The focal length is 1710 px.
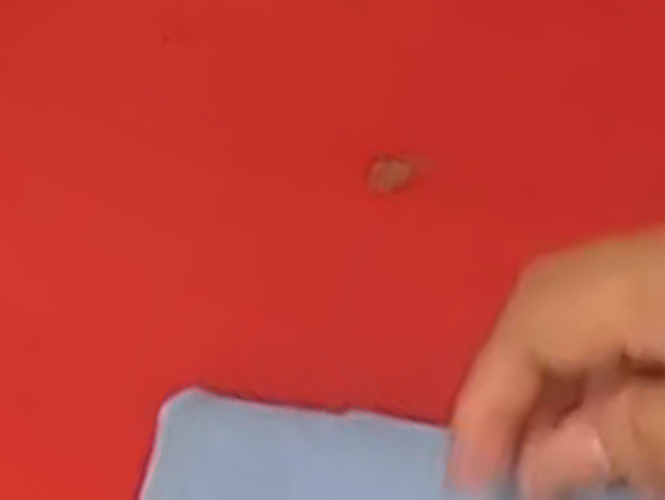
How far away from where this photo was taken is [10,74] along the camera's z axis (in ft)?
1.763

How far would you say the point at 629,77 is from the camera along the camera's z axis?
0.506 meters

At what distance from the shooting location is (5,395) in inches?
19.83

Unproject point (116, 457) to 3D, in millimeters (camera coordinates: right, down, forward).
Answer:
(-62, 59, 497)

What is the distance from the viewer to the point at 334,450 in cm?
41.7

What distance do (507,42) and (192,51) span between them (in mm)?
96

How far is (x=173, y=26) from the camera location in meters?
0.532

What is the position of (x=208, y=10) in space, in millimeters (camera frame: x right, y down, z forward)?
(-38, -74, 535)

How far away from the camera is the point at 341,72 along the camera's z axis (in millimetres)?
513

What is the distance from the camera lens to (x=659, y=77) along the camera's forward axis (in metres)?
0.505

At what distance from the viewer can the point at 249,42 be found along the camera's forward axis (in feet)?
1.719

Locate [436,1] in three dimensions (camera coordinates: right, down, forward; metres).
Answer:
(0.032, -0.076, 0.520)

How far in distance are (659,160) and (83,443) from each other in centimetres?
18.5

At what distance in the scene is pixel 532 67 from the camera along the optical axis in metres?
0.511
